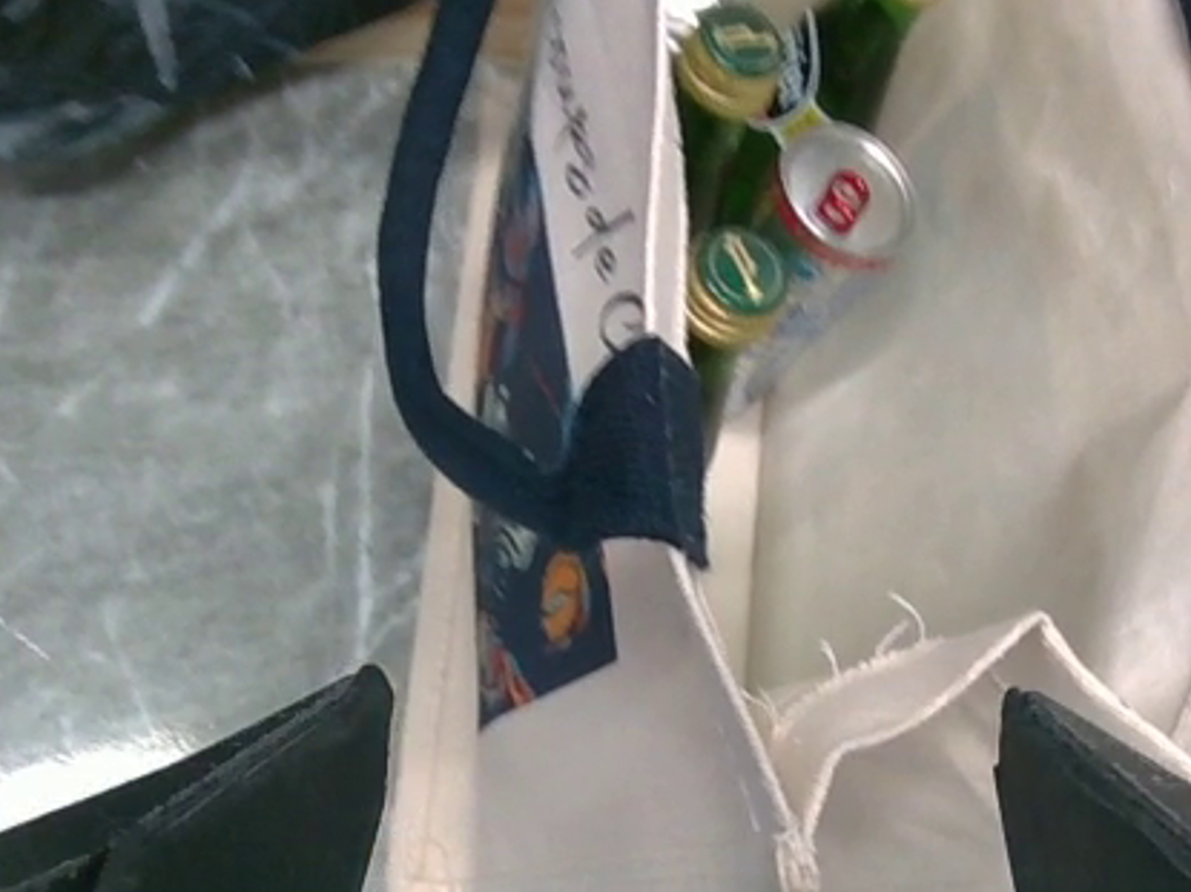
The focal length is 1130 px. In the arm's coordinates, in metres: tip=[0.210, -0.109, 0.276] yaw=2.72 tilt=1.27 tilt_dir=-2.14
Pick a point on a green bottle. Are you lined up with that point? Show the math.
Green bottle: pixel (724, 64)
Where the gripper would land if lowered straight down: (398, 879)
Offset right in the picture ≈ 0.034 m
Offset up in the picture ≈ 0.195 m
Picture right, in the arm's axes = (cos(yaw), sin(yaw)) = (cos(2.72), sin(2.72)) = (-0.912, 0.409)
Picture up, in the arm's axes = (-sin(yaw), cos(yaw)) = (-0.409, -0.912)
Move = offset right * picture right + offset up * picture up = 0.034 * (-0.912, 0.409) + 0.195 * (-0.409, -0.912) = (-0.111, -0.164) m
New position = tip + move = (0.210, -0.109) + (-0.111, -0.164) = (0.099, -0.273) m
Distance to move = sqrt((-0.111)^2 + (-0.164)^2) = 0.198 m
Lined up (within 0.02 m)? 0.198 >= 0.02, so no
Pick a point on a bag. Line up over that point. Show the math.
Bag: pixel (1057, 468)
Where the gripper would land if lowered straight down: (398, 879)
Offset right in the picture ≈ 0.161 m
Offset up in the picture ≈ 0.117 m
Picture right, in the arm's axes = (cos(yaw), sin(yaw)) = (cos(2.72), sin(2.72)) = (-0.912, 0.409)
Picture up, in the arm's axes = (-sin(yaw), cos(yaw)) = (-0.409, -0.912)
Move = offset right * picture right + offset up * picture up = 0.161 * (-0.912, 0.409) + 0.117 * (-0.409, -0.912) = (-0.195, -0.041) m
New position = tip + move = (0.210, -0.109) + (-0.195, -0.041) = (0.015, -0.150) m
Distance to move = sqrt((-0.195)^2 + (-0.041)^2) = 0.199 m
Already lined up (within 0.02 m)? 0.199 >= 0.02, so no
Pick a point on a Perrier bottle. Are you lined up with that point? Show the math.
Perrier bottle: pixel (845, 38)
Where the gripper would land if lowered straight down: (398, 879)
Offset right in the picture ≈ 0.093 m
Offset up in the picture ≈ 0.264 m
Picture right, in the arm's axes = (cos(yaw), sin(yaw)) = (cos(2.72), sin(2.72)) = (-0.912, 0.409)
Picture up, in the arm's axes = (-sin(yaw), cos(yaw)) = (-0.409, -0.912)
Move = offset right * picture right + offset up * picture up = 0.093 * (-0.912, 0.409) + 0.264 * (-0.409, -0.912) = (-0.193, -0.203) m
New position = tip + move = (0.210, -0.109) + (-0.193, -0.203) = (0.017, -0.312) m
Distance to move = sqrt((-0.193)^2 + (-0.203)^2) = 0.280 m
Lined up (within 0.02 m)? 0.280 >= 0.02, so no
